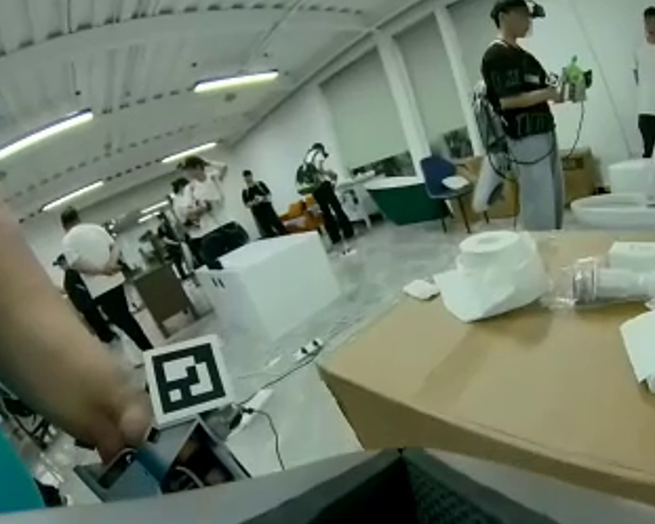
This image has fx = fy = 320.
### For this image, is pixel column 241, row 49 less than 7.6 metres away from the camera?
yes

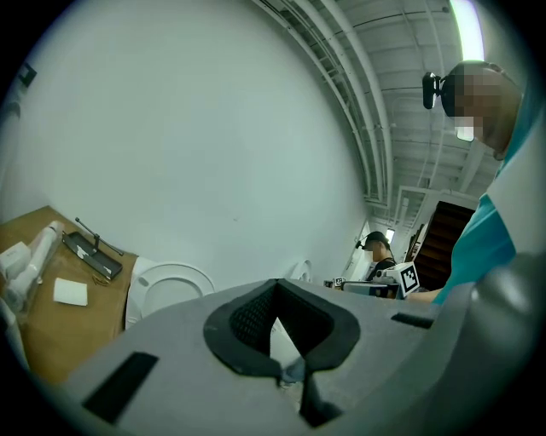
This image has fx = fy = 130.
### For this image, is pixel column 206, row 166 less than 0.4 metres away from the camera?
no

